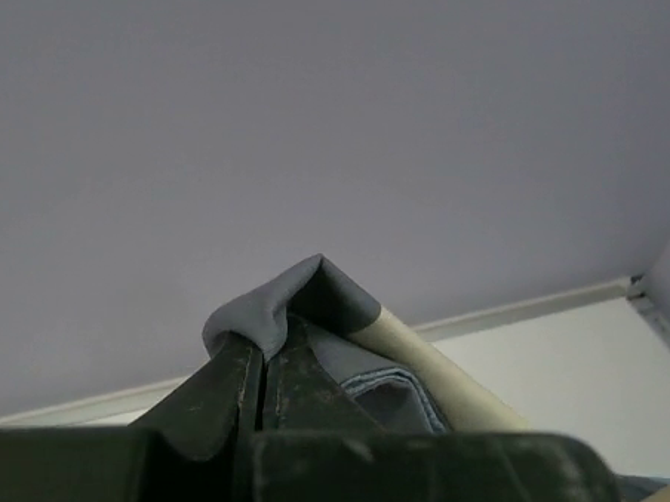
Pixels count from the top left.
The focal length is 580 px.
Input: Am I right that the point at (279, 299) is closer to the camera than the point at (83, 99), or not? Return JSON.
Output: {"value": true}
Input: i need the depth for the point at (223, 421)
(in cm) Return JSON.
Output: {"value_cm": 7.7}
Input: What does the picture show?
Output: A dark gripper holds up a folded piece of grey and cream cloth in front of a plain grey surface with a pale strip along its edge.
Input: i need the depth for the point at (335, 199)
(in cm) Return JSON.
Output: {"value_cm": 62.4}
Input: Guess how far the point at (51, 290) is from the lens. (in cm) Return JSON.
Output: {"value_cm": 58.6}
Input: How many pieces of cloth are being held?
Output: One
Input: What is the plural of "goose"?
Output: Geese
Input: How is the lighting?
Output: The lighting is dim, leaving the lower part of the picture quite dark.
